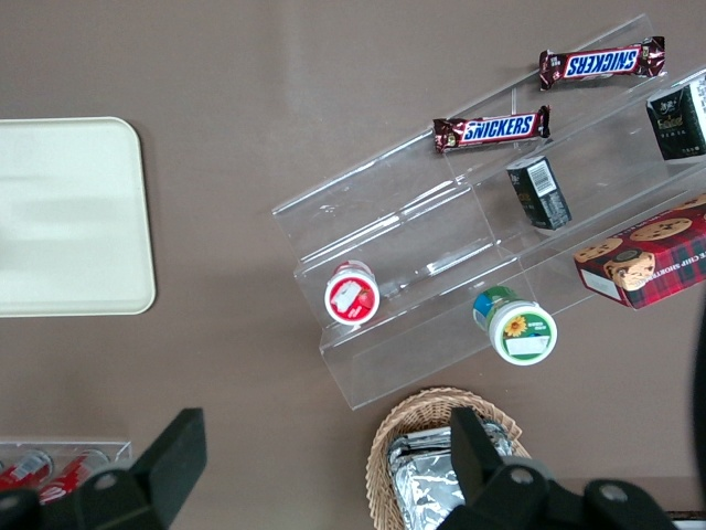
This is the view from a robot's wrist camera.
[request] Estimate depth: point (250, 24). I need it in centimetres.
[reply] 53.0 centimetres
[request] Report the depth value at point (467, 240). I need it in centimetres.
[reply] 57.5 centimetres
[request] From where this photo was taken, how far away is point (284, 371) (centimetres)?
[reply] 60.9 centimetres
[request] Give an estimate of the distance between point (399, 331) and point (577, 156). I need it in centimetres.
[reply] 31.7 centimetres
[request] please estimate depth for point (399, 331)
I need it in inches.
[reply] 23.2 inches
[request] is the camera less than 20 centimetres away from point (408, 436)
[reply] no
